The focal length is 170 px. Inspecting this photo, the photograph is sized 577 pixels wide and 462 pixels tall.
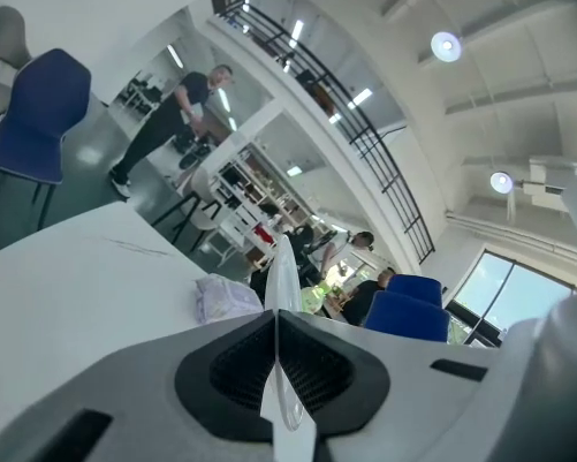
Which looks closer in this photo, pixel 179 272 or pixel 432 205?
pixel 179 272

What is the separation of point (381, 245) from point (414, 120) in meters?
3.10

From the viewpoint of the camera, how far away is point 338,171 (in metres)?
3.00

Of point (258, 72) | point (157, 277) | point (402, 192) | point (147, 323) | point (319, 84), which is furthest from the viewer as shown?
point (402, 192)

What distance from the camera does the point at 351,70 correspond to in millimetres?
3923

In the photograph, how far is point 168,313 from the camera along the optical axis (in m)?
0.24

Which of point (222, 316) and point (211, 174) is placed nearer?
point (222, 316)

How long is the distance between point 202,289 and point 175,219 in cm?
208.5

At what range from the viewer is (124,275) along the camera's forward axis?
21.3 centimetres

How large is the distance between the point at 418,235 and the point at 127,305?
539.0cm

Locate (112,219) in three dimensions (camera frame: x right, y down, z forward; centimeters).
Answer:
(-36.7, -2.2, 26.1)

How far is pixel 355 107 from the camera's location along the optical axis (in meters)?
2.99

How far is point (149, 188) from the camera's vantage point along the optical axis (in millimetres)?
1929

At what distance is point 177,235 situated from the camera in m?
1.34

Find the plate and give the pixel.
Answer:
[282, 275]

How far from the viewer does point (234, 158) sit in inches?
106.02

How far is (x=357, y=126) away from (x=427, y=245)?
145.32 inches

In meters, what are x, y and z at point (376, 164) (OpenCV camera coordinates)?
(1.898, -1.413, 3.447)
